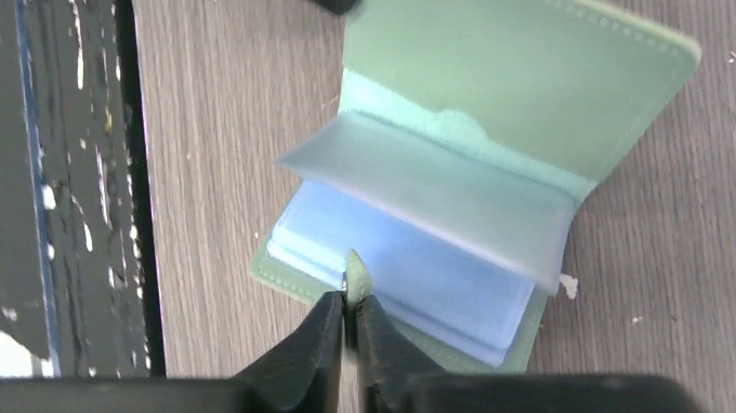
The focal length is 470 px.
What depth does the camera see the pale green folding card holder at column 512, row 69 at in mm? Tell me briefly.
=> Estimated at 137 mm.
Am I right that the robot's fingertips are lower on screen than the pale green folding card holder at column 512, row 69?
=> Yes.
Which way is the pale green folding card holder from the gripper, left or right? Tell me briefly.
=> I'd say right.
